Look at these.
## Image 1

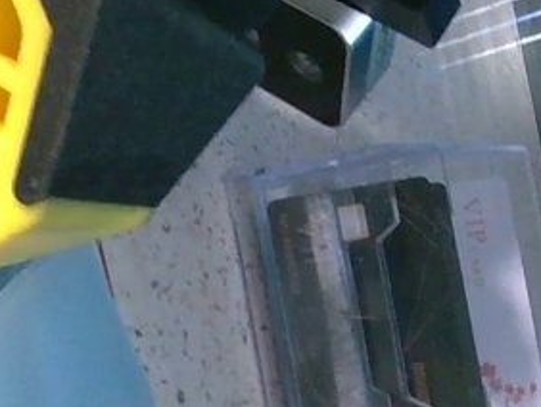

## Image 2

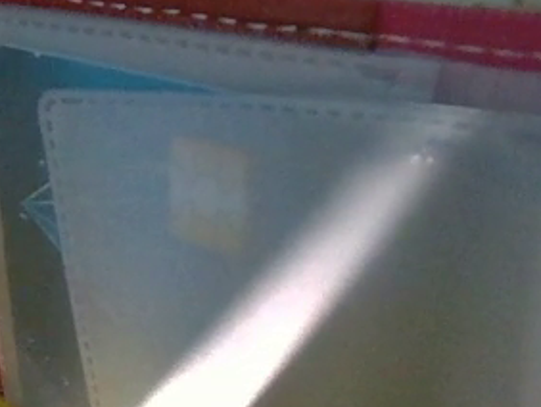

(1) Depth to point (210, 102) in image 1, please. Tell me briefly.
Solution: 12.7 centimetres, roughly.
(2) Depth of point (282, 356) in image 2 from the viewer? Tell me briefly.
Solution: It's about 7.5 centimetres away.
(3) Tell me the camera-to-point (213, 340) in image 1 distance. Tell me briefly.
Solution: That's 21.5 centimetres.
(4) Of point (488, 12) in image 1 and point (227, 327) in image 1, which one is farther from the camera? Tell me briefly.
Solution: My answer is point (488, 12) in image 1.
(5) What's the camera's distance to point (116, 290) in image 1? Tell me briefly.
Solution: About 18.4 centimetres from the camera.
